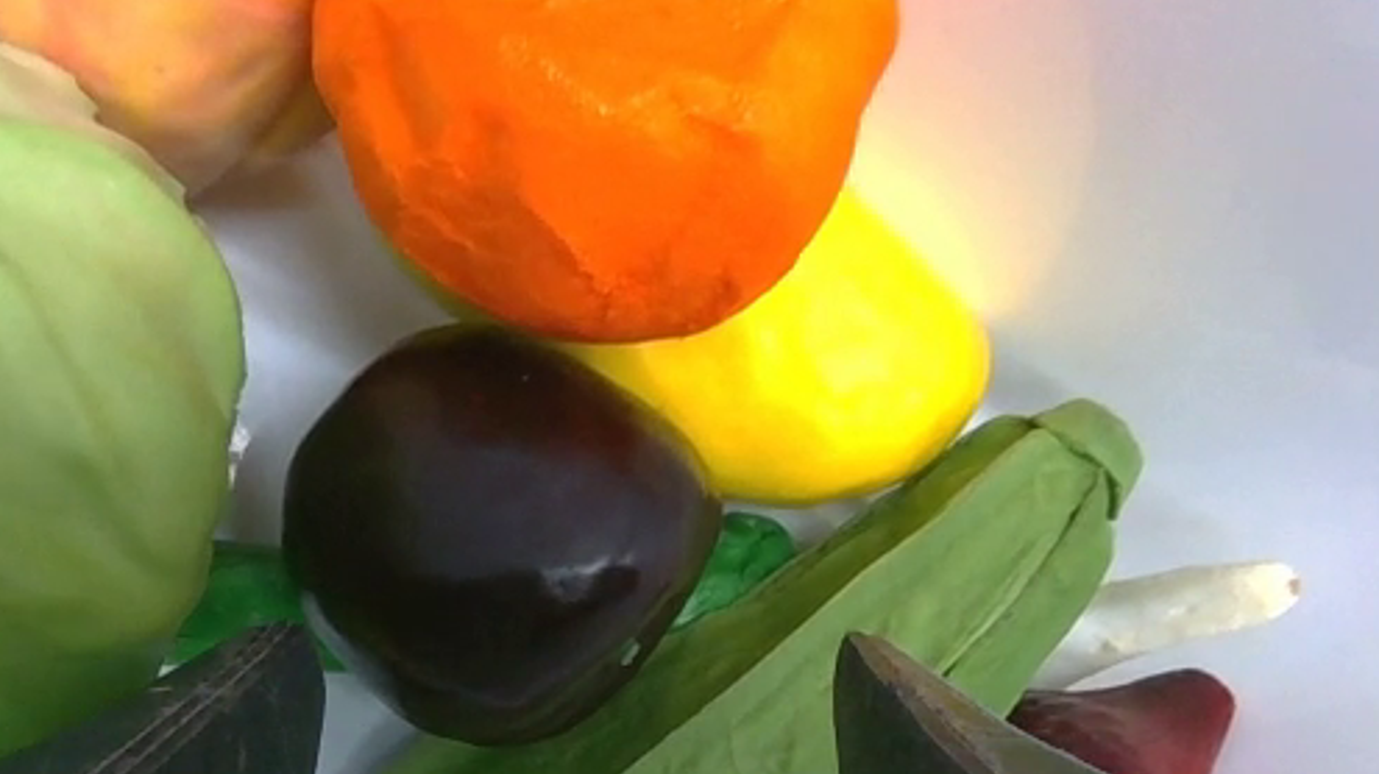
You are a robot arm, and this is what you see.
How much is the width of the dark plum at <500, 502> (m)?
Roughly 0.057 m.
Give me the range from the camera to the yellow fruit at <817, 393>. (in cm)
The yellow fruit at <817, 393> sits about 20.4 cm away.
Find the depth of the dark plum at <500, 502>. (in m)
The camera is 0.159 m from the dark plum at <500, 502>.
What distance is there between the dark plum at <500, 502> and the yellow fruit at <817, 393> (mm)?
Estimated: 69 mm.
